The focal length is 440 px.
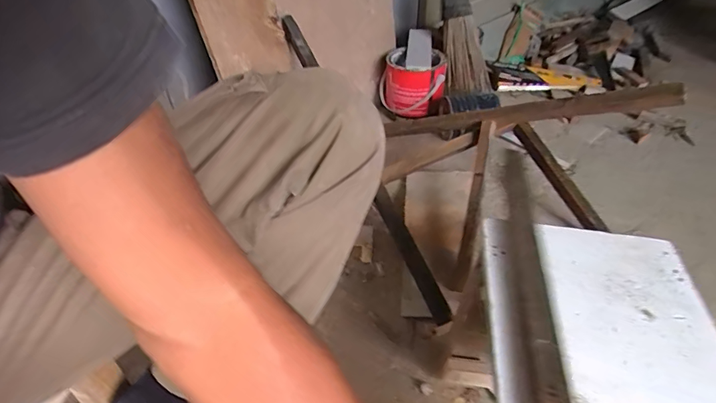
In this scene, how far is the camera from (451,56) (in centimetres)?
114.7

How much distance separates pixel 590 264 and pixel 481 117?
404 mm

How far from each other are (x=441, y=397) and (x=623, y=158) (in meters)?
0.784

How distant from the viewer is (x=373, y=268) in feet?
2.730

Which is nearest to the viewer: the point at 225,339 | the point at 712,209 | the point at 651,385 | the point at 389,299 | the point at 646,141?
the point at 225,339

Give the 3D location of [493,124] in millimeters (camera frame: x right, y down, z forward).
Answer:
(253, -143, 816)

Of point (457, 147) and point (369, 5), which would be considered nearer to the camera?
point (457, 147)

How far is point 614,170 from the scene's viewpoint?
1006 millimetres

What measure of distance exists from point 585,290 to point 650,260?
91 mm

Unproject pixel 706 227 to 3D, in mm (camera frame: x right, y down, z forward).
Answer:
(655, 50, 821)

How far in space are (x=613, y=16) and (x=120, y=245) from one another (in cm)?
201.8

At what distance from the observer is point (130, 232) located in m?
0.198

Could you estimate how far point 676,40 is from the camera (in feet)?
4.618

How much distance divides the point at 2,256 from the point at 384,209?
550 mm

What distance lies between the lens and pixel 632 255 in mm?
492

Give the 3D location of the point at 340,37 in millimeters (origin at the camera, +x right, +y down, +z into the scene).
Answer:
(-45, -429, 1146)

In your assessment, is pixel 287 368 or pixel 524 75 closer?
pixel 287 368

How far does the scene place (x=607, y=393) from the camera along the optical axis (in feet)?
1.257

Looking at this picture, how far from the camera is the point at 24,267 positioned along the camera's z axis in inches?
13.85

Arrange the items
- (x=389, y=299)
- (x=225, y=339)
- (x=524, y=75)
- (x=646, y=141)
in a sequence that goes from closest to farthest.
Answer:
(x=225, y=339)
(x=389, y=299)
(x=646, y=141)
(x=524, y=75)

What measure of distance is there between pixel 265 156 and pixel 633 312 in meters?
0.392

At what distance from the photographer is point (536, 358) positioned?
377mm
